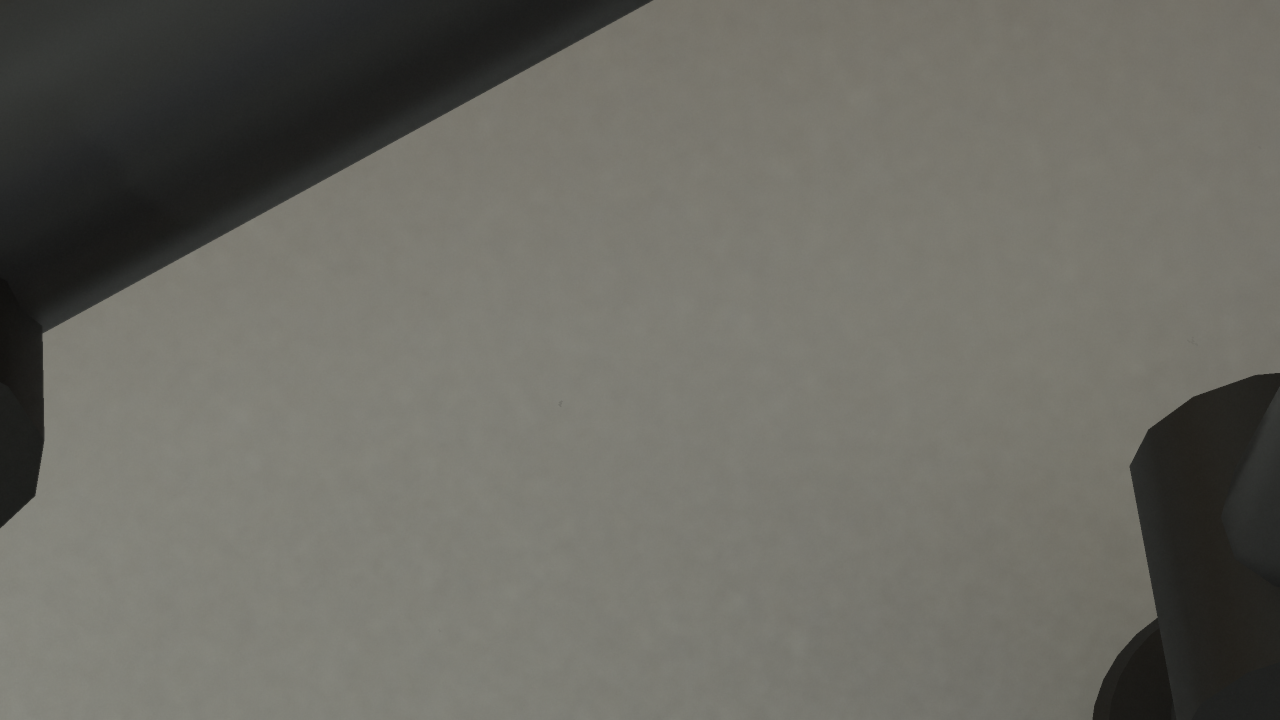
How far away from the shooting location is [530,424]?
1169 millimetres

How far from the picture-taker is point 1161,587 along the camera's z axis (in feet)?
3.303

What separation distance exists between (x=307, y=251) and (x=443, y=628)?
127mm

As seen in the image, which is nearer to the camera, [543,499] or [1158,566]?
[1158,566]

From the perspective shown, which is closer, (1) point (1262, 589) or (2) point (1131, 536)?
(1) point (1262, 589)

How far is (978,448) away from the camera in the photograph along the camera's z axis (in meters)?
1.160

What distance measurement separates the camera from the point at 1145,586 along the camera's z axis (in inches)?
44.64

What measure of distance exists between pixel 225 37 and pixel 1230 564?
392 mm

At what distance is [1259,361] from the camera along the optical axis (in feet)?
3.846

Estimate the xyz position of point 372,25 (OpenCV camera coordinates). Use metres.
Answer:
(-0.040, -0.049, 0.656)

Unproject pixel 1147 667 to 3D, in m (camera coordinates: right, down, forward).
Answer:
(0.123, 0.075, 1.080)

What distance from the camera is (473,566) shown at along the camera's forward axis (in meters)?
1.144

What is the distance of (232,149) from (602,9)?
0.195 ft

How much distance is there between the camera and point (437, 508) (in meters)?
1.154

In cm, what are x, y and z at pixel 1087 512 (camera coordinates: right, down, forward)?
(11.6, 3.9, 114.7)

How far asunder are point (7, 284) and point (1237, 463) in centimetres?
40.2

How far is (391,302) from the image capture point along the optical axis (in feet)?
3.913

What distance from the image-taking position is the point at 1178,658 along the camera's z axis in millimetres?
993

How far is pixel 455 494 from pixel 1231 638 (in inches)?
10.04

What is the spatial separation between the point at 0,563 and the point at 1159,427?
0.316m

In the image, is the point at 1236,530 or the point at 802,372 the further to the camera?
the point at 802,372
